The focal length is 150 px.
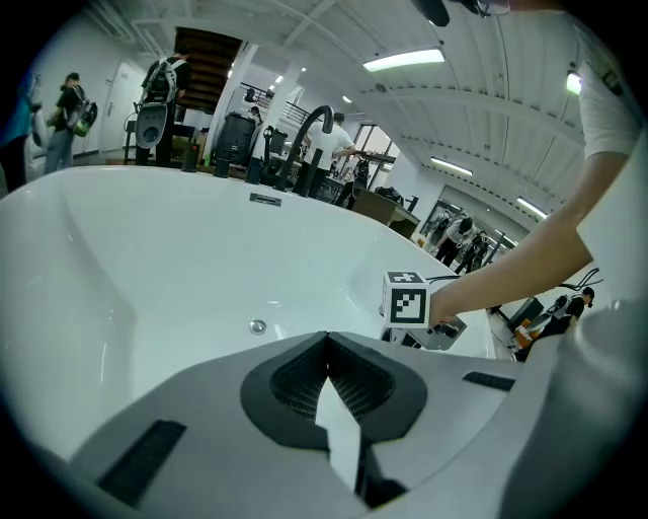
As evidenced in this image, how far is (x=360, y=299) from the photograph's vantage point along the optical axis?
2.793 feet

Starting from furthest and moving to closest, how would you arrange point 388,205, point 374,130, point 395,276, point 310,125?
point 374,130 > point 388,205 > point 310,125 > point 395,276

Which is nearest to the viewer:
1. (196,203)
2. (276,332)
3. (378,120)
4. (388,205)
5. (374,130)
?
(196,203)

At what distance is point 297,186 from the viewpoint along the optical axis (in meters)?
2.103

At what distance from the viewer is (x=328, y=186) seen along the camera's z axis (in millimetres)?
3284

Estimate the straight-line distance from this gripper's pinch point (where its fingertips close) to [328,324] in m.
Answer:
0.626

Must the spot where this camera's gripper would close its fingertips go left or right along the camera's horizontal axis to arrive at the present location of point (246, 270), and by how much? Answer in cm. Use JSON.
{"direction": "left", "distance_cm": 29.4}

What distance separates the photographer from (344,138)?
5.719 feet

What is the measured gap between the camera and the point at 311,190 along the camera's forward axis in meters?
2.110

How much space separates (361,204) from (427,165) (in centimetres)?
510.9

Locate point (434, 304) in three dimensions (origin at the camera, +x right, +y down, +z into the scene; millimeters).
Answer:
(180, 77, 213)

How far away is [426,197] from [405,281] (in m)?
5.963

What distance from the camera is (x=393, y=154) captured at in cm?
557.4

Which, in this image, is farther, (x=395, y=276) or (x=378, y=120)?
(x=378, y=120)

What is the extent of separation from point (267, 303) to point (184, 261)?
0.368 metres

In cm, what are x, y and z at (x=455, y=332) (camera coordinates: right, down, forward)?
(22.7, 13.2, 20.3)

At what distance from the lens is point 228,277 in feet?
1.607

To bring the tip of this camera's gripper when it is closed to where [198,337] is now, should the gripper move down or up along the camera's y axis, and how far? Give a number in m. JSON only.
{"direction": "down", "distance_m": 0.207}

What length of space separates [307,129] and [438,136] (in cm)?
405.4

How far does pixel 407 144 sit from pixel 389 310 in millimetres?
5171

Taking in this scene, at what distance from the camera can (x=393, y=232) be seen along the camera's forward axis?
2.707 ft

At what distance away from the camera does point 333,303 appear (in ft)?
2.660

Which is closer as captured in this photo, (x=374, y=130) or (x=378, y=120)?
(x=378, y=120)

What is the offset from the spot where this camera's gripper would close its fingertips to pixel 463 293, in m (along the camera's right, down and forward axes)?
(0.215, 0.004, 0.084)

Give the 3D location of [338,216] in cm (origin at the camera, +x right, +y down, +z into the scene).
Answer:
(6.2, -18.5, 67.1)

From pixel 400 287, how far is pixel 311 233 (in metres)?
0.469

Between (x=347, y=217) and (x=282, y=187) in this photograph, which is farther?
(x=347, y=217)
